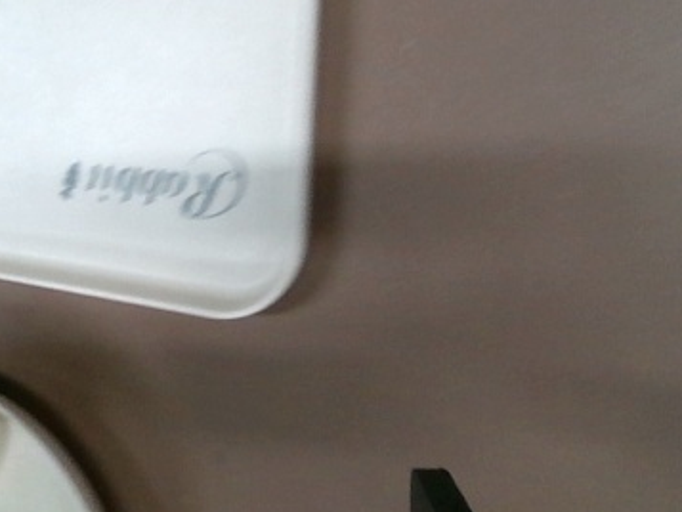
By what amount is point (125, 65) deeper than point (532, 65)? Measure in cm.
Depth difference is 4.3 centimetres.

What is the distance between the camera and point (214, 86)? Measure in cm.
Roughly 27.4 centimetres.

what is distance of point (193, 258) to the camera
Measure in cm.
Around 29.0 centimetres.

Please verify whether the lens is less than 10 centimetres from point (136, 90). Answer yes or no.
No

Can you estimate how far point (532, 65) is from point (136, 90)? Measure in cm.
Best guess: 14.8 centimetres.

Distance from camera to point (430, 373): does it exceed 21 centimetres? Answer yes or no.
Yes

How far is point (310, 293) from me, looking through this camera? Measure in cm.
The depth is 28.0 centimetres.

